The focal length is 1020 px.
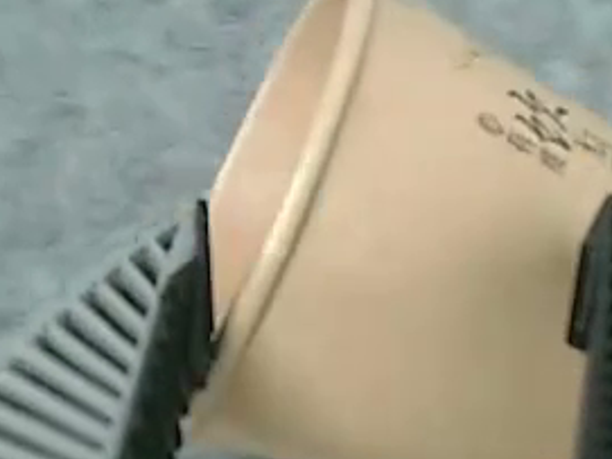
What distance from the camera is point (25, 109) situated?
0.193 meters

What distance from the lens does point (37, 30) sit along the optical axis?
0.198 m

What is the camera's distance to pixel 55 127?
0.193 m

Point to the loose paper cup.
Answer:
(500,252)

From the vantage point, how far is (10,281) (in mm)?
185

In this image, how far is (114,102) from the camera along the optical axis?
0.196 m

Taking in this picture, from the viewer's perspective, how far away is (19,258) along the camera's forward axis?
186mm

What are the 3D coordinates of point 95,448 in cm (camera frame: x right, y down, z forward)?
(-1.9, 2.0, 9.5)

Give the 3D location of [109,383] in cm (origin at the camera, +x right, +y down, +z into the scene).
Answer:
(-1.9, 1.5, 10.1)

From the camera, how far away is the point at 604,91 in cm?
21.7

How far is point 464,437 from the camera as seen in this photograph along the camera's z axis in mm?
136
